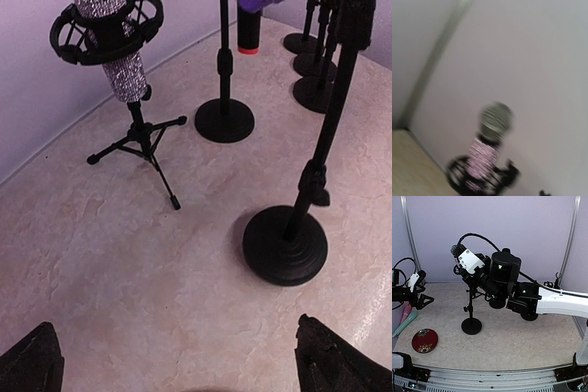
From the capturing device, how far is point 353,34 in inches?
5.80

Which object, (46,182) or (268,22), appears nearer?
(46,182)

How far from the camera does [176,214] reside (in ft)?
1.39

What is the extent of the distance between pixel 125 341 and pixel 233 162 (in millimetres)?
317

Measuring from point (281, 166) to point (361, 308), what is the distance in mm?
253

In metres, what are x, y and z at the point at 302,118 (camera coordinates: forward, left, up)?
(0.522, -0.208, 0.150)

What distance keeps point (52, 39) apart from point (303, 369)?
0.27 m

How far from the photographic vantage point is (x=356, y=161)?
0.46 metres

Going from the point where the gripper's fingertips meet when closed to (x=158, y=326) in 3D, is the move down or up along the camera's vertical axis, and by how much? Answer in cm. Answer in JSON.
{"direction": "down", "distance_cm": 11.3}

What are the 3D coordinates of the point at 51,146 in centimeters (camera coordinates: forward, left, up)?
(51.9, 28.5, 10.1)

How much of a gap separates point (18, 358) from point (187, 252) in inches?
12.99

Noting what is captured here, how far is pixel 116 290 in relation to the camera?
0.36 m

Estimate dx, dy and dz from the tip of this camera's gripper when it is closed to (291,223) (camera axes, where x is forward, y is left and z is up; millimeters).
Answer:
(233, -118, 19)

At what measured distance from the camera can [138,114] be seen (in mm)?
387

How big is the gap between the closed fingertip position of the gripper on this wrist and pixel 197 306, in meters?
0.27

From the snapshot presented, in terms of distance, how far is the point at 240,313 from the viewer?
34.0cm

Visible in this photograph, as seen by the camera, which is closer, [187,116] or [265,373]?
[265,373]

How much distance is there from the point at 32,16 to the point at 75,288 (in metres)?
0.45

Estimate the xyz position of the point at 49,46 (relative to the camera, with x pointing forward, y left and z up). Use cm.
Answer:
(42.4, 25.9, 27.0)

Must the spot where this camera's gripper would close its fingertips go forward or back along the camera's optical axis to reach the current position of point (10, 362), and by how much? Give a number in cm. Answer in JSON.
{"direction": "back", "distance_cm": 3.4}

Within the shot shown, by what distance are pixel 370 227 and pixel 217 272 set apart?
247mm

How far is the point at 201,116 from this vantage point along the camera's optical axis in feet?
1.68

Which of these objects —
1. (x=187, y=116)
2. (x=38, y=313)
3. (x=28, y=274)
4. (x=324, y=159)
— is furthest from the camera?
(x=187, y=116)

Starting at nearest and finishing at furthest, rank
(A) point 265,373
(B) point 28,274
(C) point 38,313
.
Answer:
(A) point 265,373 → (C) point 38,313 → (B) point 28,274

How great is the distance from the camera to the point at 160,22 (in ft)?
0.66

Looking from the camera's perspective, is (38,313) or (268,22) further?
(268,22)

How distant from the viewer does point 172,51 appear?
0.68 m
